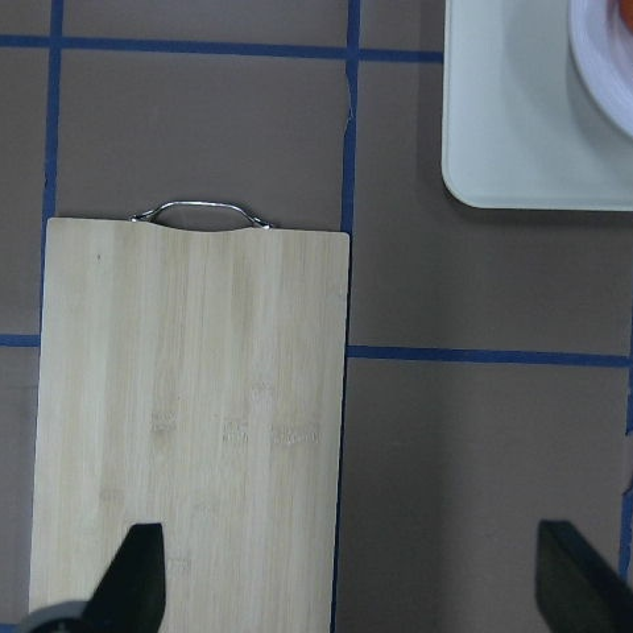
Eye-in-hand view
The fingertips would draw even with the bamboo cutting board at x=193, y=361 after a forward move of three hundred thirty millimetres.
The horizontal offset in the image from the tool tip to the bamboo cutting board is ninety-nine millimetres to the left.
